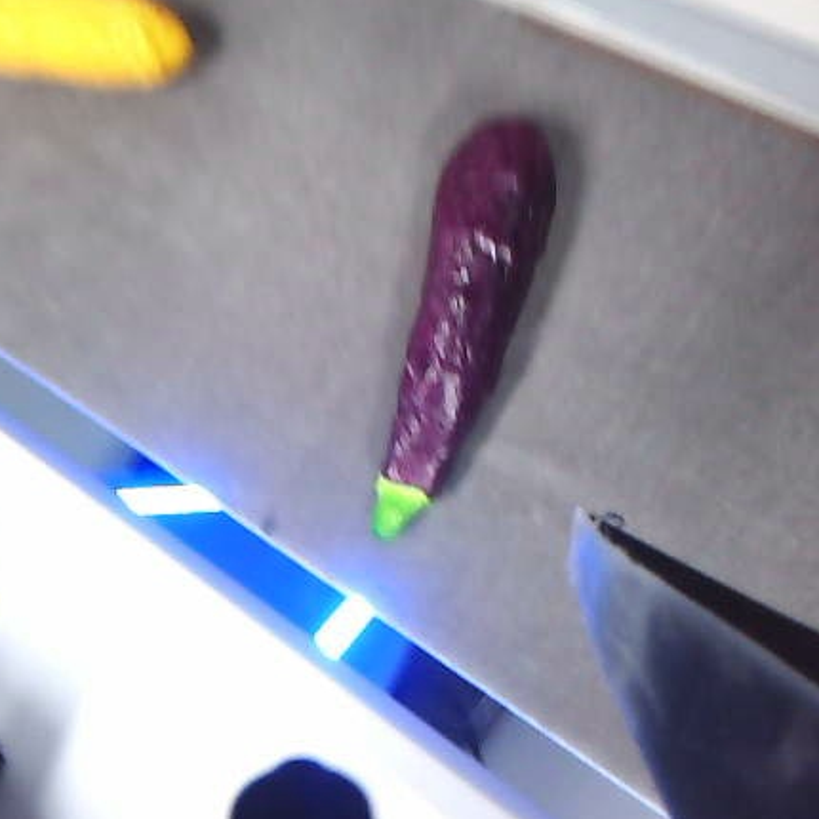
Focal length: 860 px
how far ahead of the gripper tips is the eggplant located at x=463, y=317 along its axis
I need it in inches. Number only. 7.2
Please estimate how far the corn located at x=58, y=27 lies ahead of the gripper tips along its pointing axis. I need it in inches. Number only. 10.9
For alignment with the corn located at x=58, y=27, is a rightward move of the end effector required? no
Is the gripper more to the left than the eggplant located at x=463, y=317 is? yes
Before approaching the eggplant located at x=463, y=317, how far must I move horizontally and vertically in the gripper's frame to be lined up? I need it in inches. 2.5 to the right; 0.9 down
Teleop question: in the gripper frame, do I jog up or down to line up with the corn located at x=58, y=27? up
